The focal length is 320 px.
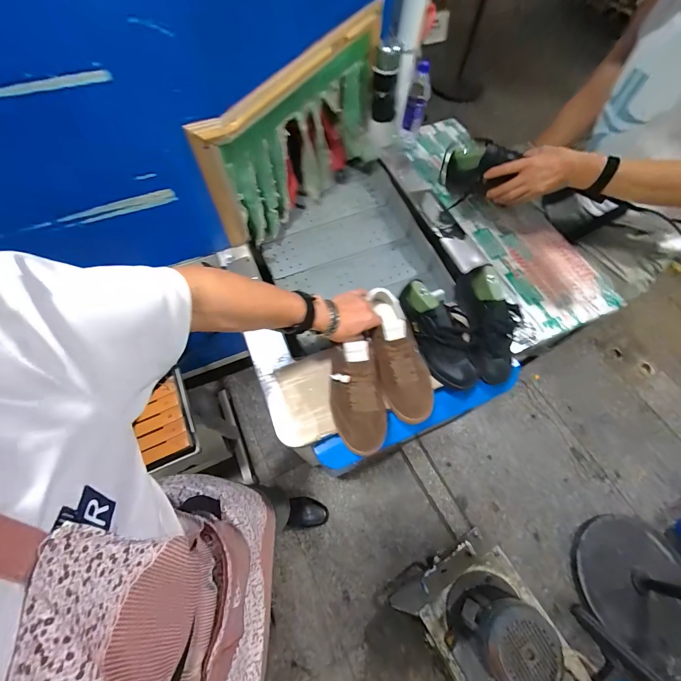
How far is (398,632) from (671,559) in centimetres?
101.7

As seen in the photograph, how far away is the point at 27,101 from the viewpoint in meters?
0.42

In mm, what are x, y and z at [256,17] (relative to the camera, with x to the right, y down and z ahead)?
(-140, -533, 530)

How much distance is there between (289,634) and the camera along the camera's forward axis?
1058 millimetres

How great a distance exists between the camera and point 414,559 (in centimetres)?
115.5

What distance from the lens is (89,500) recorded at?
0.23 meters

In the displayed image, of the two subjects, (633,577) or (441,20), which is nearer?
(633,577)

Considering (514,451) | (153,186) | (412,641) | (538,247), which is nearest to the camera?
(153,186)

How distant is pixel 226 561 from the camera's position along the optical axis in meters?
0.43

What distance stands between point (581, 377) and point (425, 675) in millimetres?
1273

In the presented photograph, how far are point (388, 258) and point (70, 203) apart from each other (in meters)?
0.66

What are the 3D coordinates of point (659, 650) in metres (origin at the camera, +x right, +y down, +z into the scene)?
(1.062, 1.034, 1.068)

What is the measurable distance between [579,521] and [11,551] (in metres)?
1.57

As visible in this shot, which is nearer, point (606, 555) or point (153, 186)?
point (153, 186)

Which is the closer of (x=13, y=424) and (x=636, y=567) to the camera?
(x=13, y=424)

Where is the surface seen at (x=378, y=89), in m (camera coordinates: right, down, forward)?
(0.094, -0.625, 0.797)

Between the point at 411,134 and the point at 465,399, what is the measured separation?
2.686 ft

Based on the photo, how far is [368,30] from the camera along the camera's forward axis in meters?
0.70

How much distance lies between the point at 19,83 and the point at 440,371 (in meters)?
0.75

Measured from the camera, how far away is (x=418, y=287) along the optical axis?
626 mm

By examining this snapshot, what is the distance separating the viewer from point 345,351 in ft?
1.84

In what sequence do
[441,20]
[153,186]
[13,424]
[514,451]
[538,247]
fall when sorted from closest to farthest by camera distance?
[13,424] < [153,186] < [538,247] < [514,451] < [441,20]

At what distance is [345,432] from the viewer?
0.56 meters
